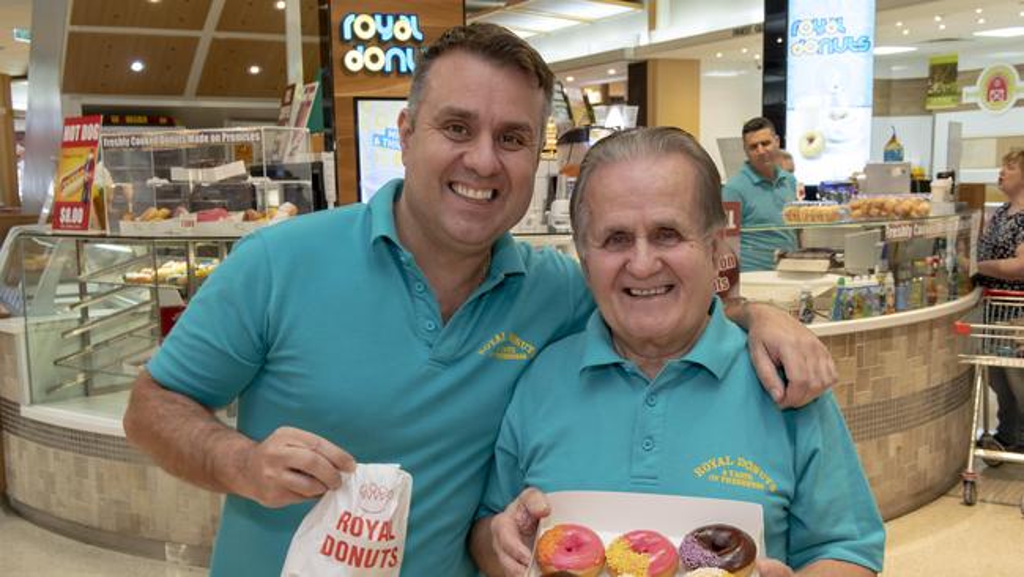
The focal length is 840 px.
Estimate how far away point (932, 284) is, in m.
4.887
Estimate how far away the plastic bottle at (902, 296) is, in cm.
464.5
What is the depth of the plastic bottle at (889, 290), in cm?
453.9
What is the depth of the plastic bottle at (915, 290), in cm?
475.8
